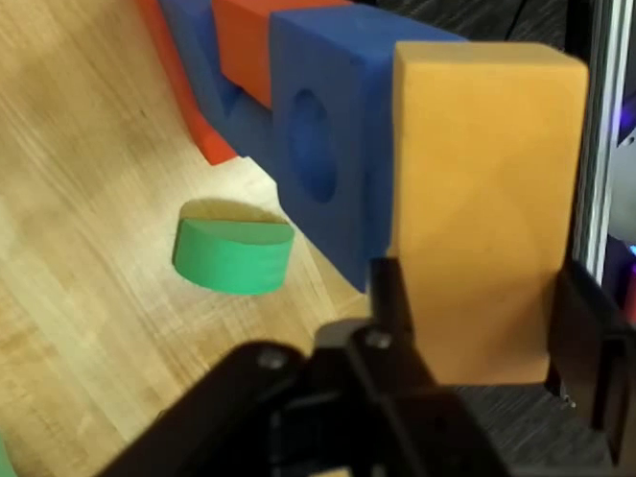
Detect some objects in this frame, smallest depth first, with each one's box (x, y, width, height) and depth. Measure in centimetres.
- yellow wooden block: [390, 42, 198, 341]; 15.1 cm
- blue block with hole: [270, 5, 194, 286]; 20.5 cm
- green block: [173, 219, 121, 76]; 46.1 cm

